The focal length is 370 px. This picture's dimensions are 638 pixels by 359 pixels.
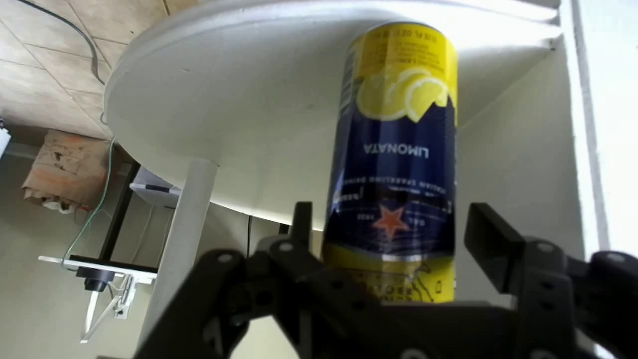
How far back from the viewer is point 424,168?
146 millimetres

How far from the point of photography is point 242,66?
0.750 feet

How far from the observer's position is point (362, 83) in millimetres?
167

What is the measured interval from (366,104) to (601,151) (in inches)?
4.01

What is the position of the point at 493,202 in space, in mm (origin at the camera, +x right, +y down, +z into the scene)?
(99, 12, 210)

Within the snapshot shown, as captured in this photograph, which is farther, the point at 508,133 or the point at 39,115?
the point at 39,115

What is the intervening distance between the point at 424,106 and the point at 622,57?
10.7 cm

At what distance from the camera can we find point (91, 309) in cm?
208.1

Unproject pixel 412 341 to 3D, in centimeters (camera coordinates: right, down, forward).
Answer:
(1.8, 3.2, 7.3)

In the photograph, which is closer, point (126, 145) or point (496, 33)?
point (496, 33)

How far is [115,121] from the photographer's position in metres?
0.34

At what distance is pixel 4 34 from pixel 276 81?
168.4 centimetres

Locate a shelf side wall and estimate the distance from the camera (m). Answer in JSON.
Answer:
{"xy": [523, 149], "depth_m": 0.191}

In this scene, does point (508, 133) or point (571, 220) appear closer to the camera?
point (571, 220)

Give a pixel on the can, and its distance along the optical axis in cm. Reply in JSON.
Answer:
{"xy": [394, 144], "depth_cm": 14.9}

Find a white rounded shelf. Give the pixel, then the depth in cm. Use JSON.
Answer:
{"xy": [239, 109], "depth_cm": 28.2}

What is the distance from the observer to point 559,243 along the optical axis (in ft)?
0.53

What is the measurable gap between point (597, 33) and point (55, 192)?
2.58 meters

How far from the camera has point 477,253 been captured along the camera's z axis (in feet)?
0.50

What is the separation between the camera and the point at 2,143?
236.1 cm
